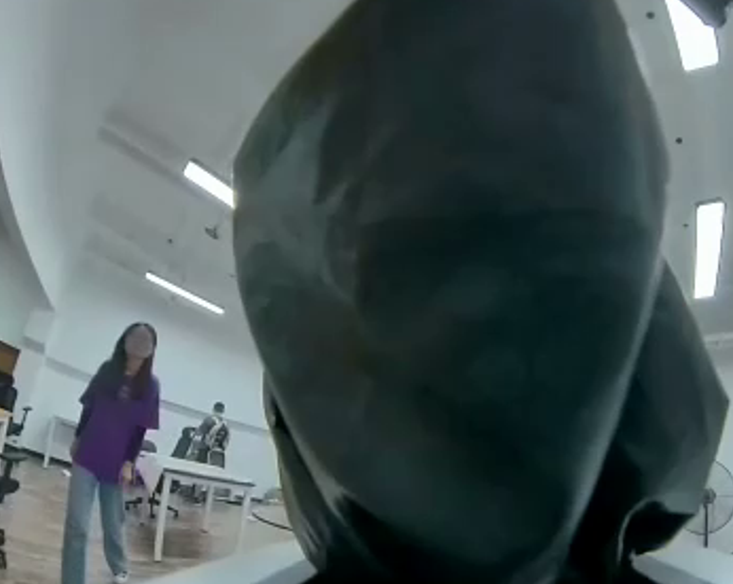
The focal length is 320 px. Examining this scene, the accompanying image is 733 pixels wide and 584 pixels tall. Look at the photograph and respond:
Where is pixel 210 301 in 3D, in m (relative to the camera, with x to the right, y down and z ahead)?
(-2.680, 0.085, 5.726)

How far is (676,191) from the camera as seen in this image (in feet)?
6.975

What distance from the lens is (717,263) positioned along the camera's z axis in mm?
1650

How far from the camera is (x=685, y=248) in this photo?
7.890 feet

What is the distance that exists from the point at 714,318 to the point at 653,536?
15.360 feet

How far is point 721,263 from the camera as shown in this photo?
1617 mm

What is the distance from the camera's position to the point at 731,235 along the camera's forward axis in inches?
74.79

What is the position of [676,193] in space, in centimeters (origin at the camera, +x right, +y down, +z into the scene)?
(275.0, -115.5, 213.6)

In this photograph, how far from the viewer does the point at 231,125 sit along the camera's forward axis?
3.080 m

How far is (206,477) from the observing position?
8.489 feet

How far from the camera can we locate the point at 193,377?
5338 mm

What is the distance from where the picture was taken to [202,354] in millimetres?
5537

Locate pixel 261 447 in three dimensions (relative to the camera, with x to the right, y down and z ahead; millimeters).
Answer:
(-2140, 2814, 5828)
